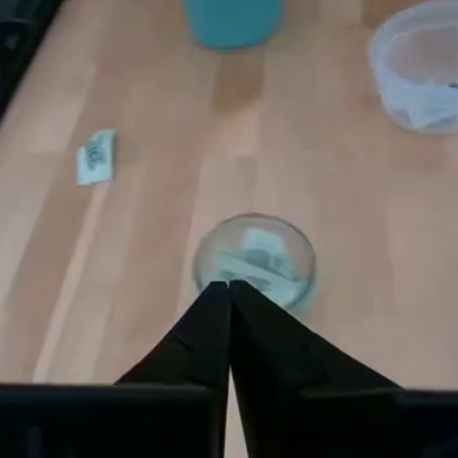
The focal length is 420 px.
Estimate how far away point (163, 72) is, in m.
0.447
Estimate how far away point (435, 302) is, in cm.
25.7
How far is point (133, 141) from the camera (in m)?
0.399
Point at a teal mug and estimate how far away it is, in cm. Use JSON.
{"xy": [234, 16], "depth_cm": 40.4}
